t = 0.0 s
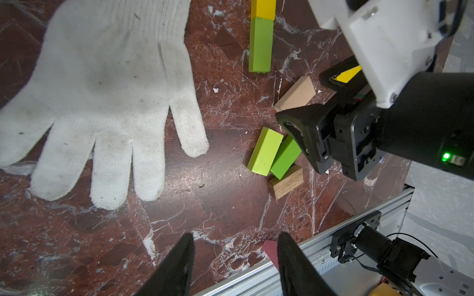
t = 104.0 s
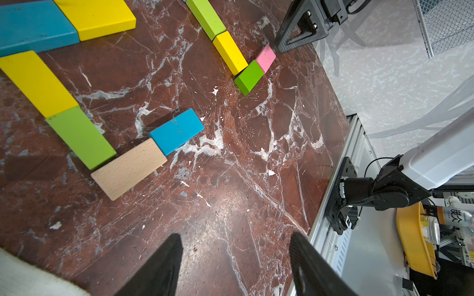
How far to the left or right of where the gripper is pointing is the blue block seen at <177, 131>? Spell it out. Left seven centimetres
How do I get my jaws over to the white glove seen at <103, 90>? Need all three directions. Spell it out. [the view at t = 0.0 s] Left eleven centimetres, up seven centimetres and forward eight centimetres
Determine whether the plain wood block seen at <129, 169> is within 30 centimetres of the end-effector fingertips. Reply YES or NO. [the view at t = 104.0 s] YES
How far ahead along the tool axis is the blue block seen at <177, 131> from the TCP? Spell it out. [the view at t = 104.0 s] Twelve centimetres
